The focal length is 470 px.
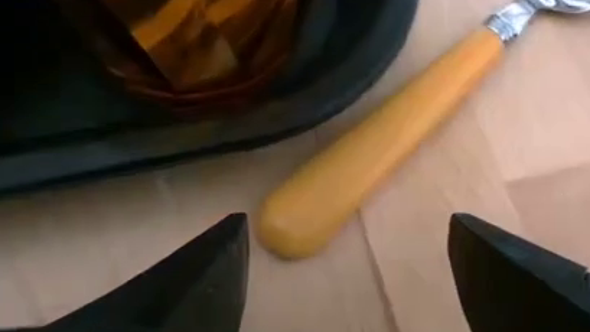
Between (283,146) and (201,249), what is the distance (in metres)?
0.056

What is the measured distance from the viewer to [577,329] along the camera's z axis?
0.063 m

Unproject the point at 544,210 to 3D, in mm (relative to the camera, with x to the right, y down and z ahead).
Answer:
(76, 13, 139)

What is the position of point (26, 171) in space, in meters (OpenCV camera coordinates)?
(-0.060, 0.001, 0.107)

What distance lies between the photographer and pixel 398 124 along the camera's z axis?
136 millimetres

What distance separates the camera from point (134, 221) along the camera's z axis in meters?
0.122

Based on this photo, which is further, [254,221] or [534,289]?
[254,221]

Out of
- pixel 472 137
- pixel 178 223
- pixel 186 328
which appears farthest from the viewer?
pixel 472 137

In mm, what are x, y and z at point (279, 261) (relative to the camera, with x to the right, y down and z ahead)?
(-4, 25, 123)

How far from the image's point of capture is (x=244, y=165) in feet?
0.432

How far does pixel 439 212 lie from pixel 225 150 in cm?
6.4

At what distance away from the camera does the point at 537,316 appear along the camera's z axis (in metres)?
0.072

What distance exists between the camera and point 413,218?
132mm

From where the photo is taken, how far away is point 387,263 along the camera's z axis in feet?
0.416

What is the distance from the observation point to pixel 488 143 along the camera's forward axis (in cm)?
14.5

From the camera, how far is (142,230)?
12.2cm

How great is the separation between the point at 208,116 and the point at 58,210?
0.045 m

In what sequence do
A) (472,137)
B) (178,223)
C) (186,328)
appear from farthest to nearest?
(472,137) > (178,223) > (186,328)

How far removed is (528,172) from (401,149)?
44 millimetres

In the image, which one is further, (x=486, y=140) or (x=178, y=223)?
(x=486, y=140)

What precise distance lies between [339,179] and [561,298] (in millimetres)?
69

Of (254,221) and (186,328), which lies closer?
(186,328)

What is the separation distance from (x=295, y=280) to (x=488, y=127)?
7.9 cm
